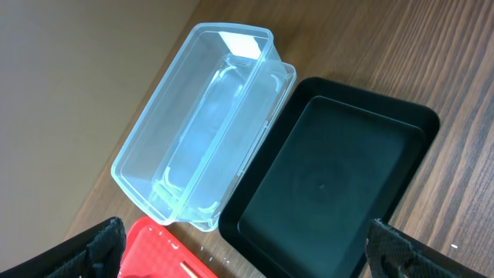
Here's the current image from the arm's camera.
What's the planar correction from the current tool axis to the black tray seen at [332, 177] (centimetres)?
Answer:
right by 11.9, then down by 12.1
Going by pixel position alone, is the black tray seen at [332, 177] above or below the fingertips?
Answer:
above
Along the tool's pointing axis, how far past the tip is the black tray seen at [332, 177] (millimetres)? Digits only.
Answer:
220
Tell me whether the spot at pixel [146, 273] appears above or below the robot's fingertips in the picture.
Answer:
below
